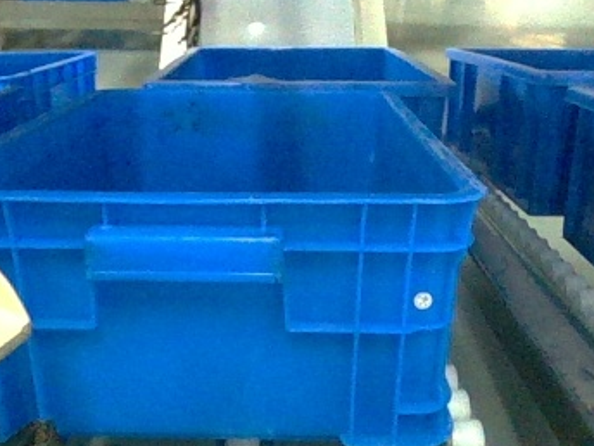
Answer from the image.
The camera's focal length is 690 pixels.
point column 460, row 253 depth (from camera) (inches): 15
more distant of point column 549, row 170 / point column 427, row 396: point column 549, row 170
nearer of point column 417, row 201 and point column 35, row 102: point column 417, row 201
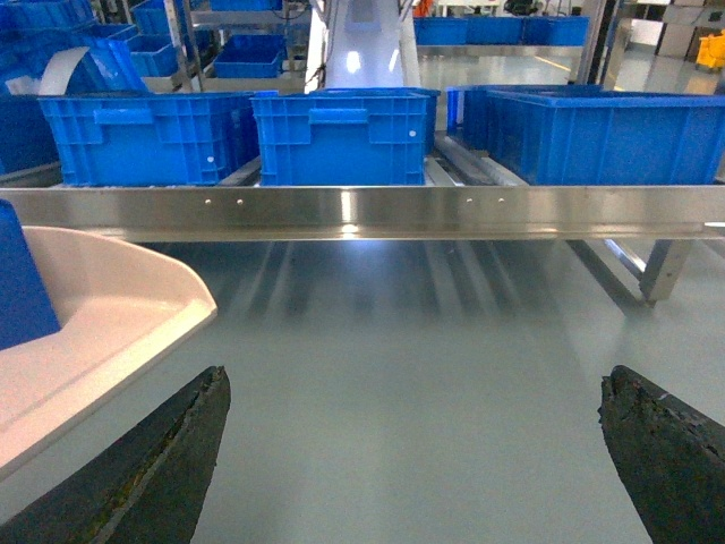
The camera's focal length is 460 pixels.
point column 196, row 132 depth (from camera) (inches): 33
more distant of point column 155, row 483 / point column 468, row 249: point column 468, row 249
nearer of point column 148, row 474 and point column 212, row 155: point column 148, row 474
